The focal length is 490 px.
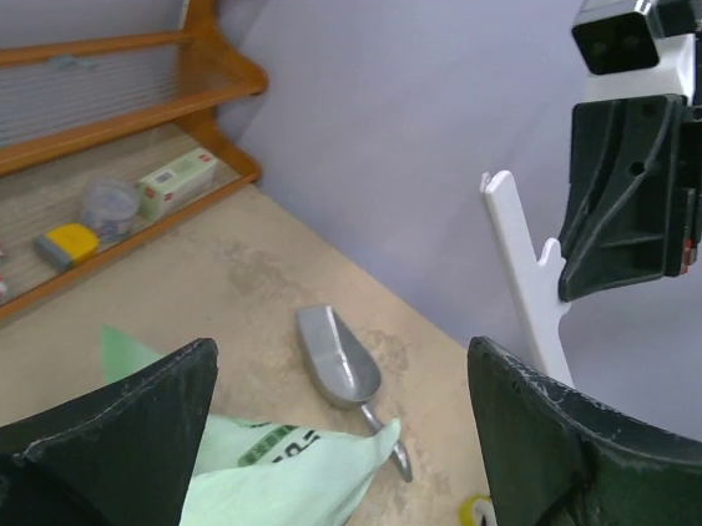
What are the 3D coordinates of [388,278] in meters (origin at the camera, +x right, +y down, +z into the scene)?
(0.060, 0.025, 0.772)

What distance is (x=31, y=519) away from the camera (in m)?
0.066

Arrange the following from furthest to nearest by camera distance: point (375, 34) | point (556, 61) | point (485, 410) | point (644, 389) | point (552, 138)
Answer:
point (644, 389) → point (375, 34) → point (552, 138) → point (556, 61) → point (485, 410)

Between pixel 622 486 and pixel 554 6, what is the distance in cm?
57.5

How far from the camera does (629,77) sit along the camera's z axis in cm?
27.1

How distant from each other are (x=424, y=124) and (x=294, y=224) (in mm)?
249

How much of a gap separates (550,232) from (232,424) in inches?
18.18

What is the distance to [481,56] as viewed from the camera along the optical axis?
56.7 cm

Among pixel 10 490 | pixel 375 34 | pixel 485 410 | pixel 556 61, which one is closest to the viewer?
pixel 10 490

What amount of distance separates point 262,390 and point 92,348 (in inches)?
6.98

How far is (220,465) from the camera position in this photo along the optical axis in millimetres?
346

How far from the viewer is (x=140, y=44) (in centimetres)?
62.7

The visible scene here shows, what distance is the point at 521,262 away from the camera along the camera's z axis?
21.3 centimetres

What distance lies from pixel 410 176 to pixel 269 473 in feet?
1.555

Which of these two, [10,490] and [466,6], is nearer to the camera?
[10,490]

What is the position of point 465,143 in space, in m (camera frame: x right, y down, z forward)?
(0.148, -0.154, 0.622)

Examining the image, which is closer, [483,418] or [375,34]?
[483,418]

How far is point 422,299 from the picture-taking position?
0.763m

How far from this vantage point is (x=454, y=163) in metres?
0.641

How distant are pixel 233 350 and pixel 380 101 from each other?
371 mm

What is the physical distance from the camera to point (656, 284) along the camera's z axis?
59.8cm

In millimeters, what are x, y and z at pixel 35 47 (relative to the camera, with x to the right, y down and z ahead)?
(-331, -226, 518)

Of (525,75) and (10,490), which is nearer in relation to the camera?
(10,490)
